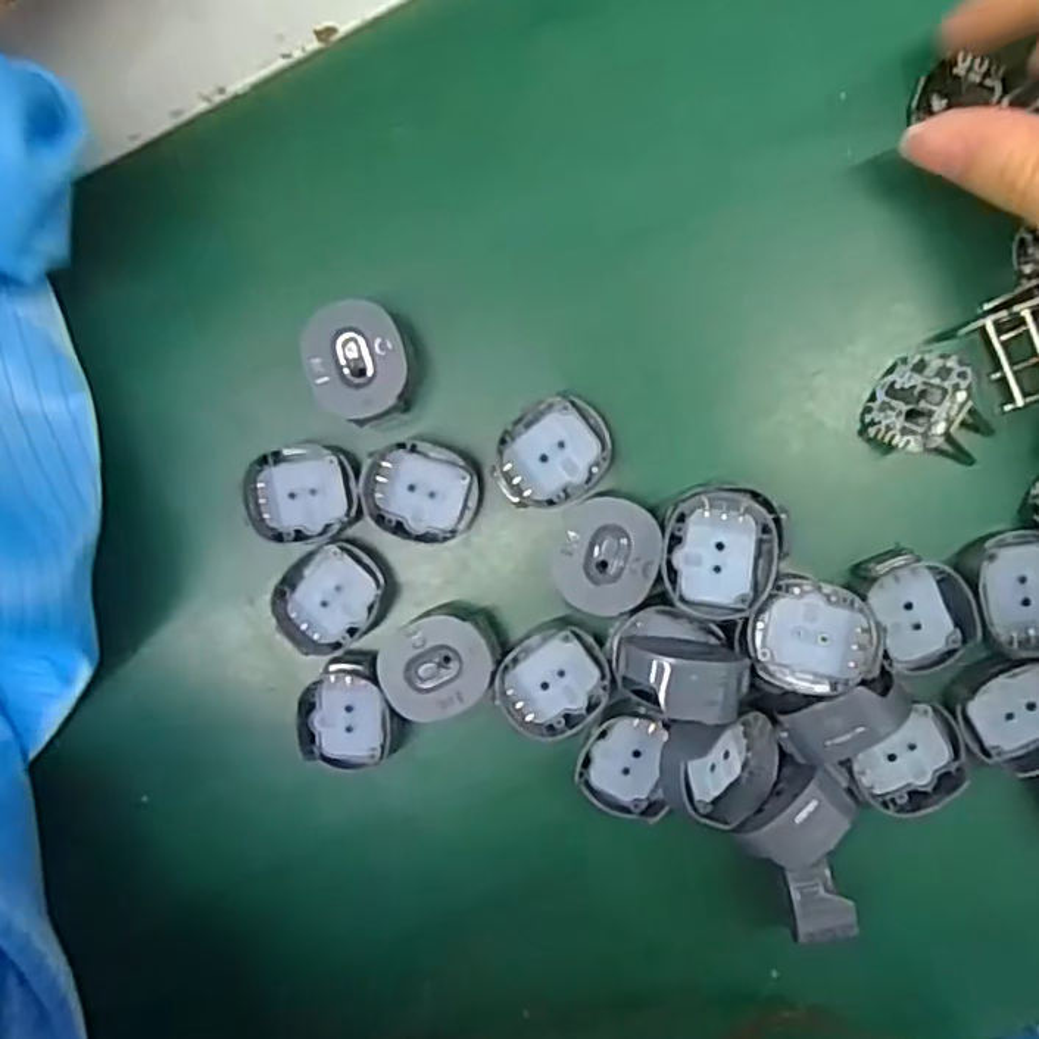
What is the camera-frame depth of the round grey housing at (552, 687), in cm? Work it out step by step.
Opposite edges: (553, 620), (553, 740)
Physical span parallel to the image plane ≈ 3.0 cm
Span in pixels = 740 - 620 = 120 px
Focal length ≈ 860 px
Distance from the camera = focal length × physical span / span in pixels = 860 × 3.0 / 120 = 21.5 cm
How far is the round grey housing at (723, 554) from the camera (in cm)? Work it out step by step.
Opposite edges: (722, 486), (722, 621)
Physical span parallel to the image plane ≈ 3.1 cm
Span in pixels = 621 - 486 = 135 px
Distance from the camera = focal length × physical span / span in pixels = 860 × 3.1 / 135 = 19.7 cm
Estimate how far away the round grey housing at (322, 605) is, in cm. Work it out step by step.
Opposite edges: (283, 636), (377, 560)
Physical span parallel to the image plane ≈ 3.0 cm
Span in pixels = √((377 - 283)² + (636 - 560)²) = 121 px
Distance from the camera = focal length × physical span / span in pixels = 860 × 3.0 / 121 = 21.3 cm
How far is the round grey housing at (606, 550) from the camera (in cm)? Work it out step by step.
Opposite edges: (606, 495), (606, 618)
Physical span parallel to the image plane ≈ 2.9 cm
Span in pixels = 618 - 495 = 123 px
Distance from the camera = focal length × physical span / span in pixels = 860 × 2.9 / 123 = 20.3 cm
